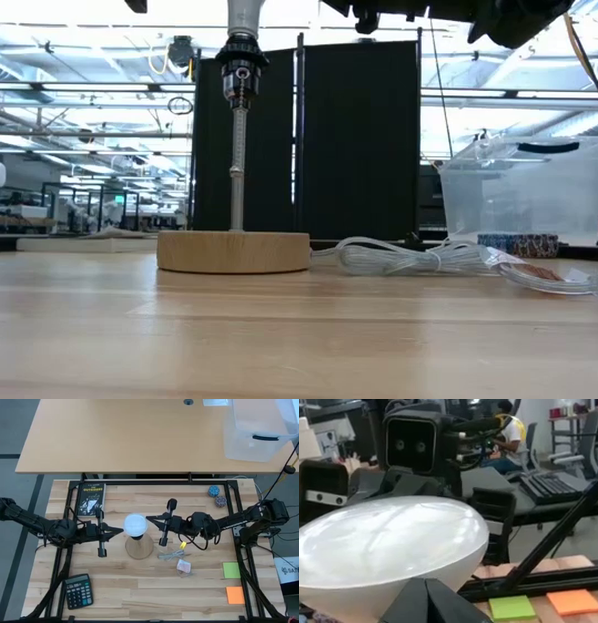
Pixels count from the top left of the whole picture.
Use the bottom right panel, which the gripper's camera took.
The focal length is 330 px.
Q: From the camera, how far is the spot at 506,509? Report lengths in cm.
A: 28.3
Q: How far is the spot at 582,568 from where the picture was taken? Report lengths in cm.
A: 68.0
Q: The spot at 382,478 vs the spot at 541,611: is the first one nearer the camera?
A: yes
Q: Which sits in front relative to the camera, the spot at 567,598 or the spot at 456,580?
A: spot at 456,580
